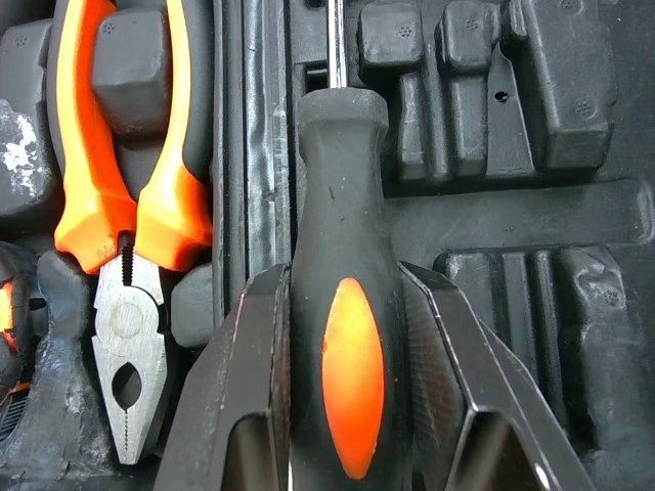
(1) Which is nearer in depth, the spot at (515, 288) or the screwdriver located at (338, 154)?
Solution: The screwdriver located at (338, 154) is in front.
